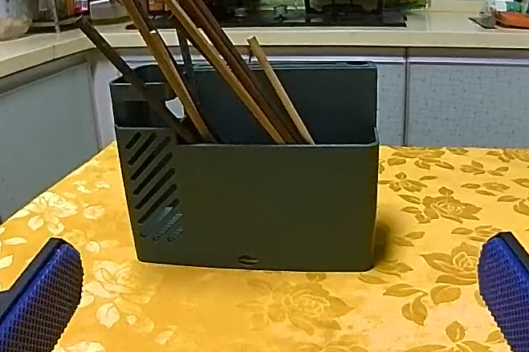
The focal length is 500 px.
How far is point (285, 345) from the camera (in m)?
0.310
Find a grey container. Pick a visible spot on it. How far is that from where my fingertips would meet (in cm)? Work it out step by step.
Where the fingertips would meet: at (283, 242), depth ≈ 12.9 cm
Grey container: at (246, 200), depth ≈ 38.3 cm
Ahead = object depth − fingertip depth = 38.3 − 12.9 = 25.4 cm
Right of the fingertips ≈ -2.7 cm
Down from the fingertips ≈ 3.7 cm
Straight-line distance = √(ahead² + right² + down²) = √(25.4² + (-2.7)² + 3.7²) = 25.8 cm
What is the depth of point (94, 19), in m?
1.502
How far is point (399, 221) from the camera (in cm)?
47.1
